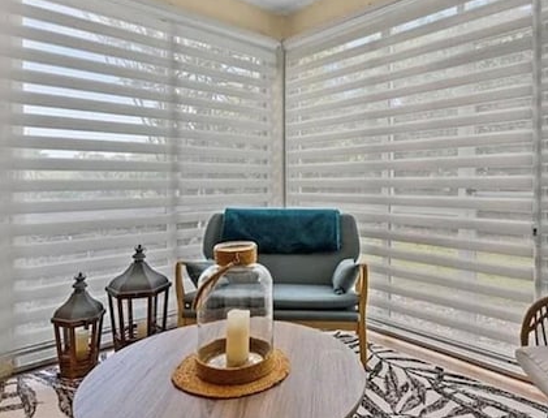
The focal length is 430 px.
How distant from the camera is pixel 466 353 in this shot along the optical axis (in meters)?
2.61

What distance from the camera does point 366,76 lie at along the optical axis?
3087mm

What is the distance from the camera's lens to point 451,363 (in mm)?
2580

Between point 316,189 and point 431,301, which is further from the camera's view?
point 316,189

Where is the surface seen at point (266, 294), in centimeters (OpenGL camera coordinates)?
(-2, -29, -151)

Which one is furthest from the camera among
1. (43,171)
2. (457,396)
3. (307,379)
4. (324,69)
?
(324,69)

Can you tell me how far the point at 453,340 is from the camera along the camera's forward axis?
267cm

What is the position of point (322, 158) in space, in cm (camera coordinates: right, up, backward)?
(40, 42, -347)

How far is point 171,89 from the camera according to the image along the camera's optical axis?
311 centimetres

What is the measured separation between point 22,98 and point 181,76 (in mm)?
1046

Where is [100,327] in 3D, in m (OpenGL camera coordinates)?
(-0.97, -0.66, -2.57)

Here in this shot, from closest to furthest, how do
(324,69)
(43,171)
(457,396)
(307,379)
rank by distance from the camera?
(307,379)
(457,396)
(43,171)
(324,69)

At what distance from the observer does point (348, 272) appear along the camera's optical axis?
2564mm

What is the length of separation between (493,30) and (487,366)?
6.32 ft

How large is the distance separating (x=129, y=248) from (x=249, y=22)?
203 cm

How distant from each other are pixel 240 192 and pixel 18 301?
166cm

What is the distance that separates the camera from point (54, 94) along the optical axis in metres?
2.62

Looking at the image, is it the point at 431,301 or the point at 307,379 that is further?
the point at 431,301

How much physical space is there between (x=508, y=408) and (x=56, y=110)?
290cm

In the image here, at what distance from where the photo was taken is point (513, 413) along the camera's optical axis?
200 centimetres

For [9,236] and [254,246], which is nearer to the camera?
[254,246]

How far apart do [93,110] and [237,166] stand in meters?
1.17

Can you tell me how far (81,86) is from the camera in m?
2.70
